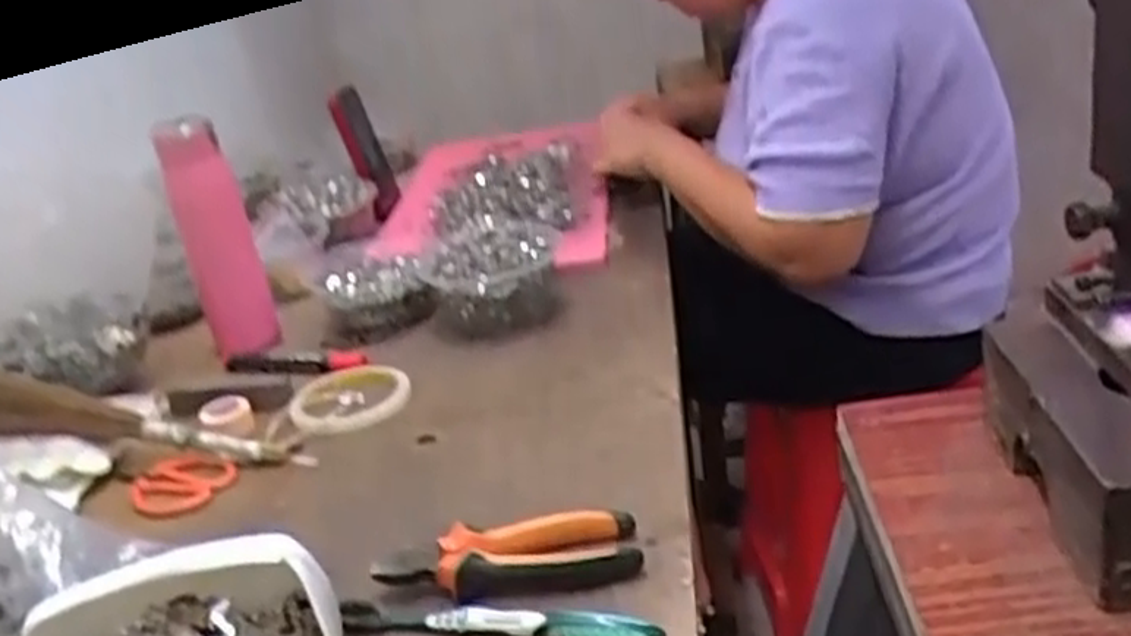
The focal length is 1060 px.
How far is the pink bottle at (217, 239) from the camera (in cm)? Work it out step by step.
Opposite edges: (179, 117), (254, 353)
Actual size across the view ≈ 23.1 cm
Size in the image = √((254 − 179)² + (353 − 117)²) = 248 px
Depth = focal length × actual size ÷ size in the image = 1060 × 23.1 ÷ 248 = 98.7 cm
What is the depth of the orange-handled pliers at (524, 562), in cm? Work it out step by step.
Opposite edges: (370, 575), (636, 548)
Actual size across the view ≈ 15.5 cm
Size in the image = √((636 − 370)² + (575 − 548)²) = 267 px
Depth = focal length × actual size ÷ size in the image = 1060 × 15.5 ÷ 267 = 61.5 cm
